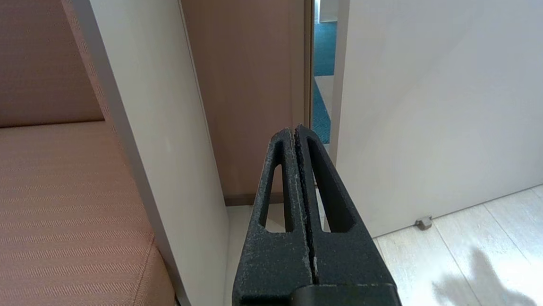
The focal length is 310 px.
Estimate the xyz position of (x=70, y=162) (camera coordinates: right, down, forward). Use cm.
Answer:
(-43.8, 2.1, 65.1)

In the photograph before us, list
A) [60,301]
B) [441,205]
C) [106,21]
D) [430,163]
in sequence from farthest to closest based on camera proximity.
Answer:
[441,205], [430,163], [60,301], [106,21]

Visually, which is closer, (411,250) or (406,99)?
(406,99)

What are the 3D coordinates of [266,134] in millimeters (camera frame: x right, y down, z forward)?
(-19, -60, 959)

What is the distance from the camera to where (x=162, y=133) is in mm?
462

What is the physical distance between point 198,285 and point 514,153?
3.033ft

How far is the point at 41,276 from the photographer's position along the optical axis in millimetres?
431

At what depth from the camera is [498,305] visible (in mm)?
772

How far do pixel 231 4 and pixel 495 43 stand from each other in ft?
1.913

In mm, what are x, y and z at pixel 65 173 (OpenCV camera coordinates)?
(-428, 42, 622)

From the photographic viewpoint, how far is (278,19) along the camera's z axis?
0.761m

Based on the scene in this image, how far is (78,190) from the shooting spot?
1.888ft

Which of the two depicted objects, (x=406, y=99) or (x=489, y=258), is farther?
(x=489, y=258)

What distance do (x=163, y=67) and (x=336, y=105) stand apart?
13.76 inches

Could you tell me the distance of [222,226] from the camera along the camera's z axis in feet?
2.890

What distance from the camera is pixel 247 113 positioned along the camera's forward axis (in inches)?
35.98

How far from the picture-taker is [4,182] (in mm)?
610

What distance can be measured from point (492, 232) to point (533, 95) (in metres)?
0.419

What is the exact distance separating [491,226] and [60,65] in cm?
128.5

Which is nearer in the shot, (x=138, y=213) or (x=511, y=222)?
(x=138, y=213)

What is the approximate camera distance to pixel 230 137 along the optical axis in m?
0.957

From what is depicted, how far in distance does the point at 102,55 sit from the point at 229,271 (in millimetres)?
731

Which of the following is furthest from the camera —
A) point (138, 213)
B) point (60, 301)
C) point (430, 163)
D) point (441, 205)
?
point (441, 205)
